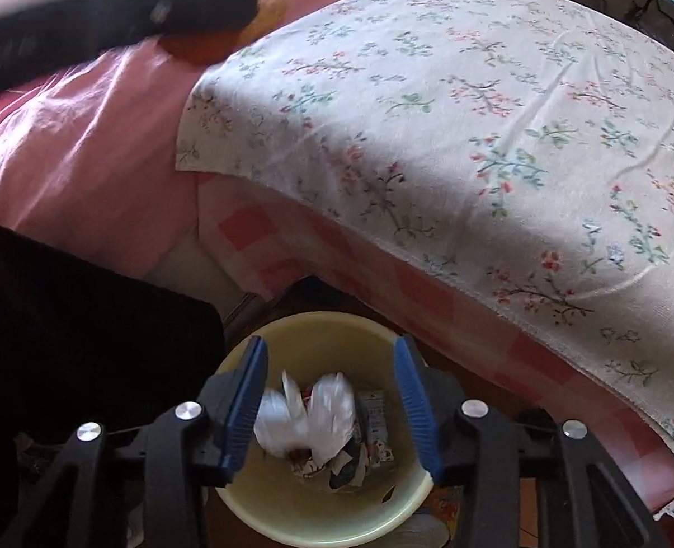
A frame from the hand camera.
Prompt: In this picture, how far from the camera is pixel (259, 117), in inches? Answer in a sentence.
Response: Pixel (259, 117) appears at a camera distance of 8.6 inches.

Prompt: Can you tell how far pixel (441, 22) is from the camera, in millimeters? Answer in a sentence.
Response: The distance from the camera to pixel (441, 22) is 255 millimeters.

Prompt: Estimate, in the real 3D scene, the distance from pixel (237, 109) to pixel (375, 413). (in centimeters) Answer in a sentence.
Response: The straight-line distance between pixel (237, 109) and pixel (375, 413) is 40.3 centimeters.

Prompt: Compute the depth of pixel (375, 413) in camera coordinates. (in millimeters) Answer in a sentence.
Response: From the lens, pixel (375, 413) is about 447 millimeters away.

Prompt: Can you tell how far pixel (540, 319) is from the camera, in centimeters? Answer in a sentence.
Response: The depth of pixel (540, 319) is 16.2 centimeters.

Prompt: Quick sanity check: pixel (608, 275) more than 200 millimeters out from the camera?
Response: nope

